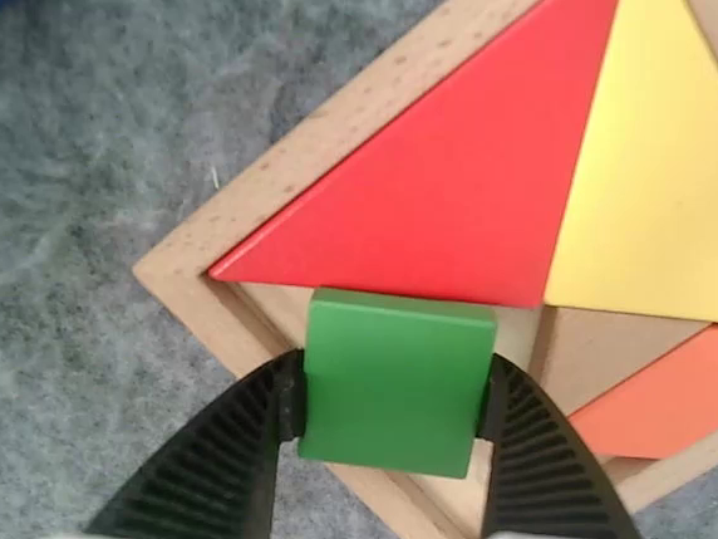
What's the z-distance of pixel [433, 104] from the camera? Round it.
The depth is 5 inches.

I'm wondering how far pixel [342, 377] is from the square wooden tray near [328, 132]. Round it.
Looks like 2 inches.

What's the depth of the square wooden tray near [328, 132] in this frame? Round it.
Estimated at 5 inches.

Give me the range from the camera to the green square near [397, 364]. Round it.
The depth is 4 inches.

